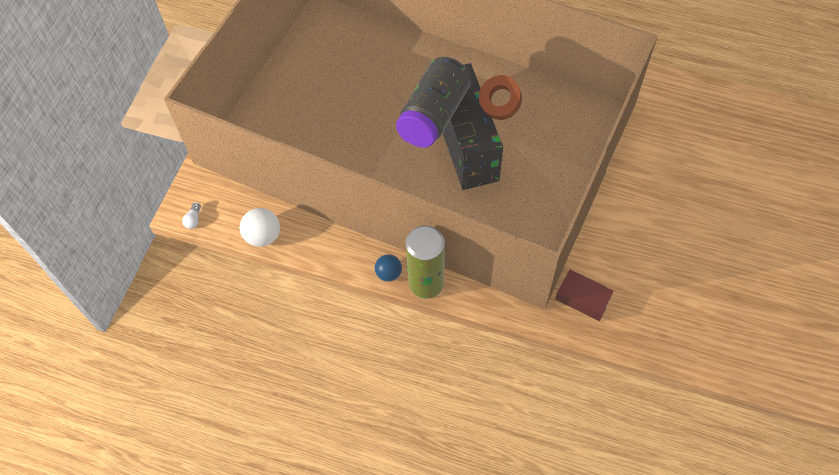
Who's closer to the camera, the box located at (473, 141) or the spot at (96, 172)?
The box located at (473, 141).
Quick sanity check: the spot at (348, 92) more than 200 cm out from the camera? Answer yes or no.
No.
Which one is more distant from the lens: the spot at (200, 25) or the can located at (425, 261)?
The spot at (200, 25).
